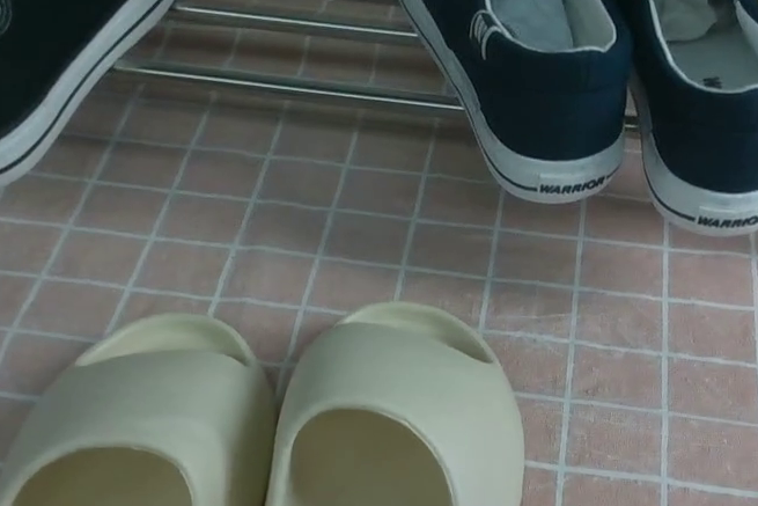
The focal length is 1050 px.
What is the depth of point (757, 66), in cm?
47.1
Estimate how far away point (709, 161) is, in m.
0.467
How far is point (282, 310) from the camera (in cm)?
56.6
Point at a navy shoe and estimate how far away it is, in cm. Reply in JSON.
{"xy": [516, 22], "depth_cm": 50.1}
